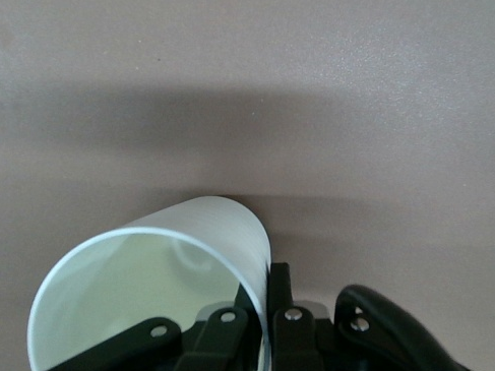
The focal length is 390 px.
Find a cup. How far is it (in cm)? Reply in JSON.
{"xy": [179, 260], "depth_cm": 20.8}
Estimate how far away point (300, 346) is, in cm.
10.0
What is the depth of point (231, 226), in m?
0.163
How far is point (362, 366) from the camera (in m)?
0.102
